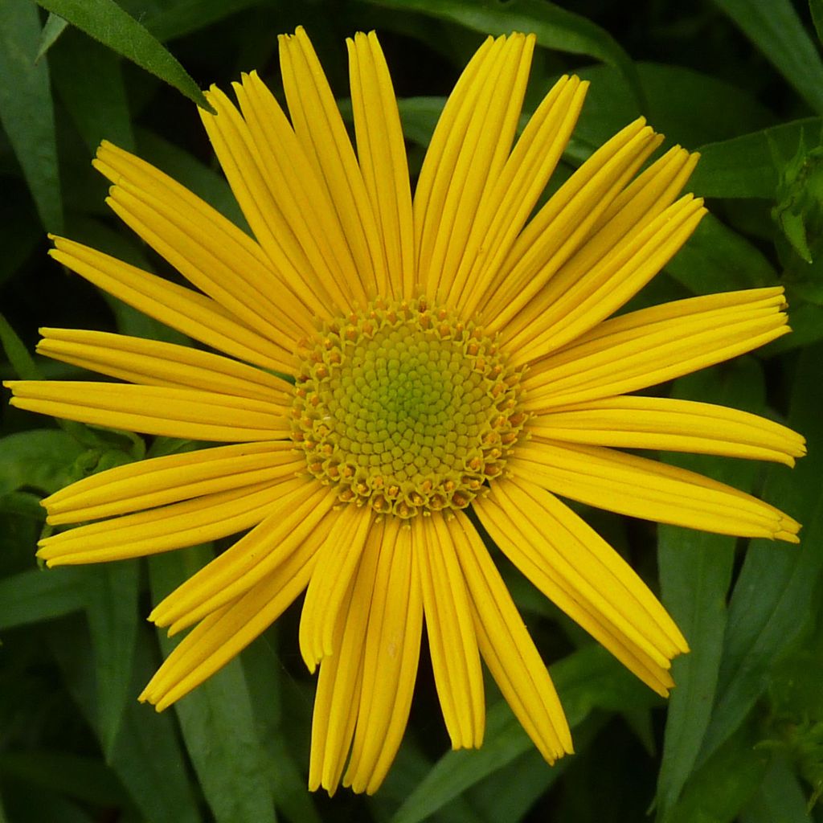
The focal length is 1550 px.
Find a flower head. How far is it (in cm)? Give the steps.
Location: (407, 392)
Endpoints: (141, 698), (694, 157)
Span in pixels = sqrt((694 - 141)^2 + (698 - 157)^2) = 774 px
Physical span ≈ 5.4 cm
Distance from the camera = focal length * physical span / span in pixels = 1550 * 5.4 / 774 = 10.8 cm
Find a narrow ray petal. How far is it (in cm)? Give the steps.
Location: (648, 489)
Endpoints: (510, 460), (799, 526)
Span in pixels = sqrt((799 - 510)^2 + (526 - 460)^2) = 296 px
Physical span ≈ 2.0 cm
Distance from the camera = focal length * physical span / span in pixels = 1550 * 2.0 / 296 = 10.5 cm
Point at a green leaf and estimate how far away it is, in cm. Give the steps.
Location: (112, 640)
Endpoints: (108, 756), (113, 563)
Span in pixels = sqrt((113 - 108)^2 + (756 - 563)^2) = 193 px
Physical span ≈ 1.4 cm
Distance from the camera = focal length * physical span / span in pixels = 1550 * 1.4 / 193 = 11.2 cm
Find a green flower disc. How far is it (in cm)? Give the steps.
Location: (406, 408)
Endpoints: (296, 385), (521, 433)
Span in pixels = sqrt((521 - 296)^2 + (433 - 385)^2) = 230 px
Physical span ≈ 1.7 cm
Distance from the camera = focal length * physical span / span in pixels = 1550 * 1.7 / 230 = 11.5 cm
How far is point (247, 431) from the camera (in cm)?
11.1
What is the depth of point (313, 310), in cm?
11.5
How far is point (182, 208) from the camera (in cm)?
10.6
